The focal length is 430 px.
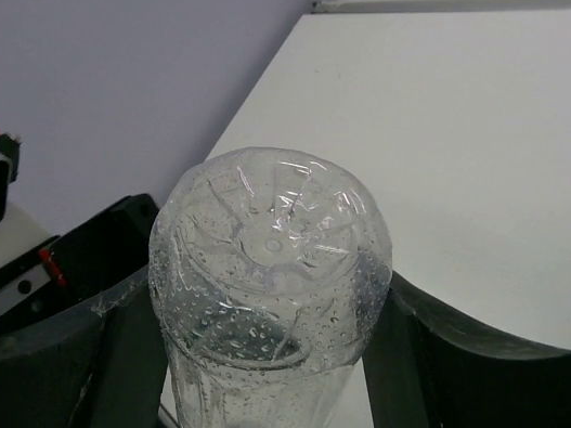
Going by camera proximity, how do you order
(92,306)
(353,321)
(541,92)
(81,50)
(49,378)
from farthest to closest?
(81,50) > (541,92) > (353,321) > (92,306) > (49,378)

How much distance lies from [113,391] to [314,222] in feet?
0.23

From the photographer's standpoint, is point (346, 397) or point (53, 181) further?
point (53, 181)

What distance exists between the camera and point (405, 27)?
0.68 m

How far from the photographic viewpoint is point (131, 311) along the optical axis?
0.10 m

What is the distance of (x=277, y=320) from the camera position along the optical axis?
4.37 inches

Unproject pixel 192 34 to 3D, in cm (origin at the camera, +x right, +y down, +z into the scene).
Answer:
(-15.8, -30.4, 71.4)

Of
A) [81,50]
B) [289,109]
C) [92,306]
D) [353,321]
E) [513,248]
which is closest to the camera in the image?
[92,306]

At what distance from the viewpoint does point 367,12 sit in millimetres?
762

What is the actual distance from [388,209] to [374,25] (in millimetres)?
368

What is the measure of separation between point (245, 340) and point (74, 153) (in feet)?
2.09

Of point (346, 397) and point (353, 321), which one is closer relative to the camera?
point (353, 321)

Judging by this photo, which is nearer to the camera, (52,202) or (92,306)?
(92,306)

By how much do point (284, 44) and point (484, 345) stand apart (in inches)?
33.12

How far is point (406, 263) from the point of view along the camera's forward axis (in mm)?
485

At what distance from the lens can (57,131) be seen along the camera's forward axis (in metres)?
0.62

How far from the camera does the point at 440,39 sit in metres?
0.62

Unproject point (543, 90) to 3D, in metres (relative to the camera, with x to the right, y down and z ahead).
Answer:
(0.302, -0.145, 0.497)

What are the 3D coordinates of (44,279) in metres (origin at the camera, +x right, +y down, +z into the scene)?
(-0.111, 0.030, 0.196)

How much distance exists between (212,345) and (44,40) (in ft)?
2.04

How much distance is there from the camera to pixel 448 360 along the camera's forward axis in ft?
0.22

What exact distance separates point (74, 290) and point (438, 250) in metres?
0.38

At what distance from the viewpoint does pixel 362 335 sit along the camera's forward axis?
0.12 metres
